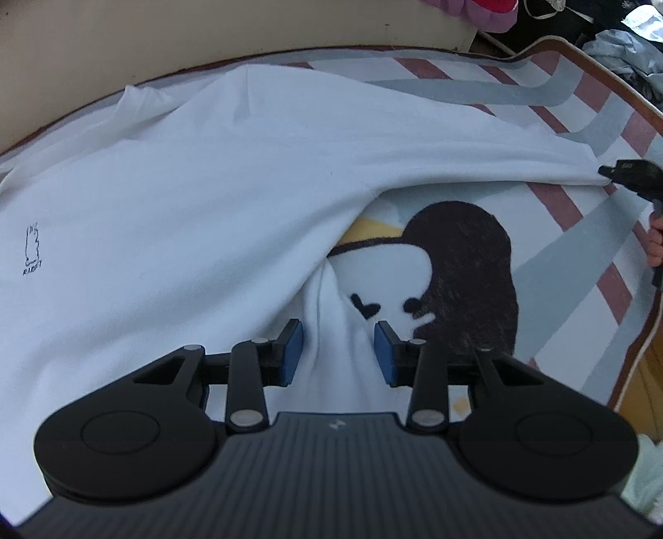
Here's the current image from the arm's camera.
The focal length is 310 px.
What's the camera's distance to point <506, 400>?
~2.5 inches
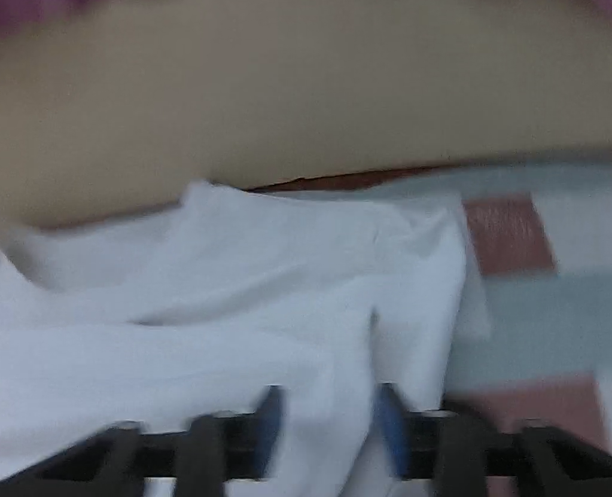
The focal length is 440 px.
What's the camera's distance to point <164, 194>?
~12.9 inches
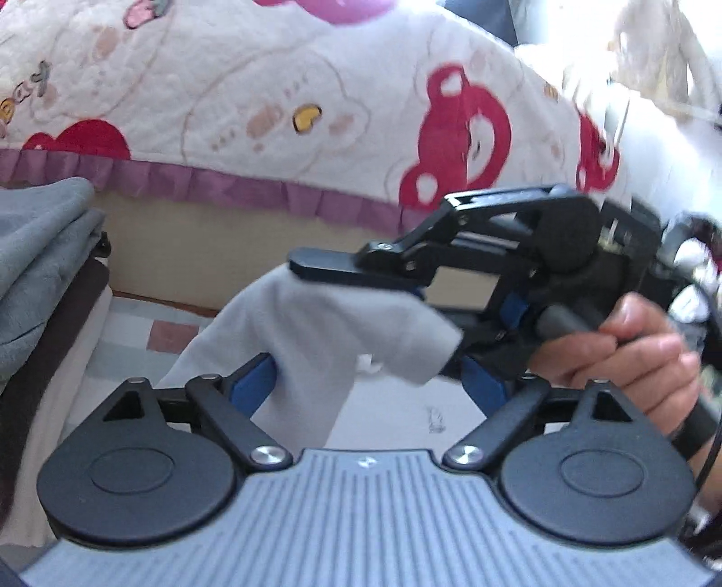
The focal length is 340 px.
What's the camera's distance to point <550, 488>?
~1.9 inches
